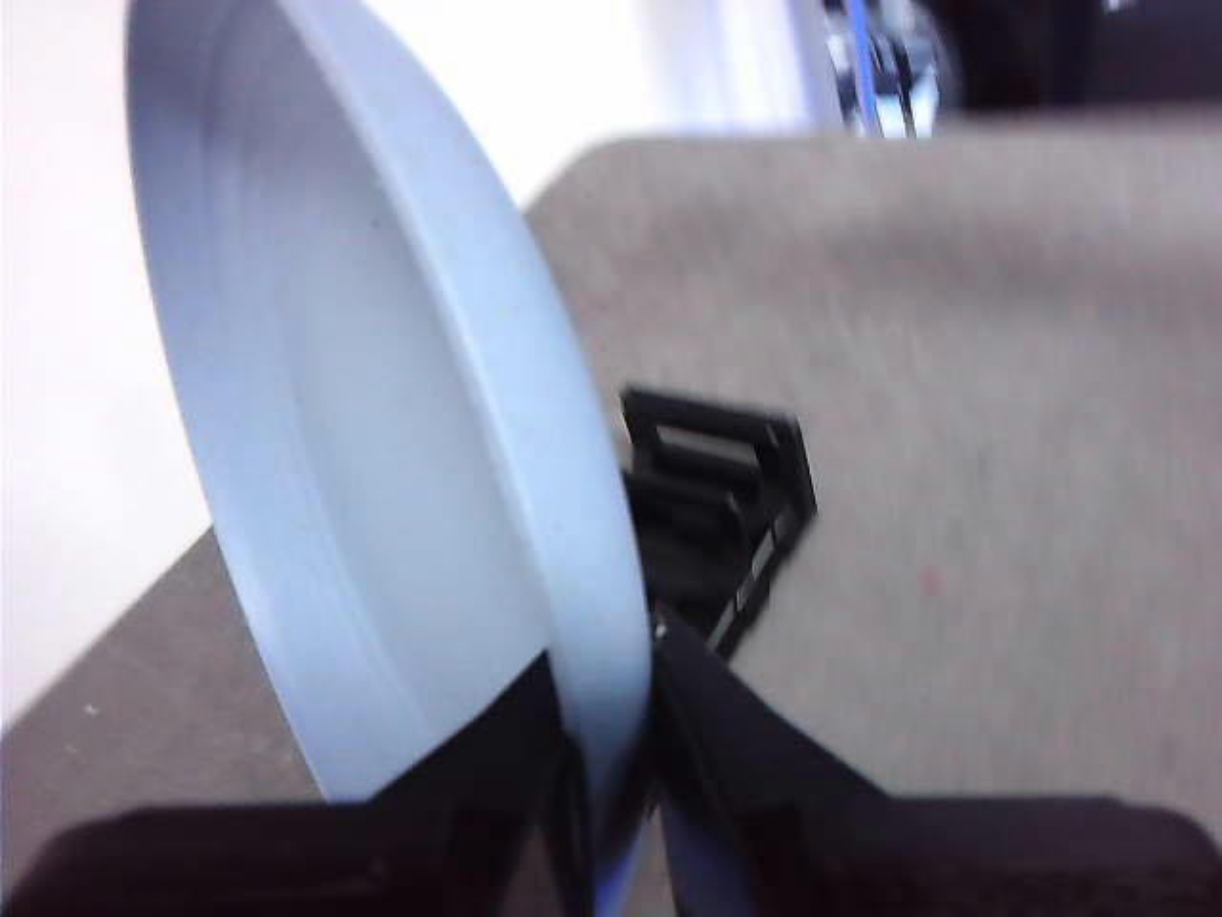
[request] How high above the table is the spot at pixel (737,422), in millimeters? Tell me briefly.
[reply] It's 75 millimeters up.
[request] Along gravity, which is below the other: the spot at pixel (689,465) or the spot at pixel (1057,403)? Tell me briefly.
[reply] It's the spot at pixel (1057,403).
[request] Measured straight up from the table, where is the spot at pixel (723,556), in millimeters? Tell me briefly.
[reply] It's 23 millimeters up.
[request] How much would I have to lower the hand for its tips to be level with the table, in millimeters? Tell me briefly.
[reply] The tips are 310 millimeters up.
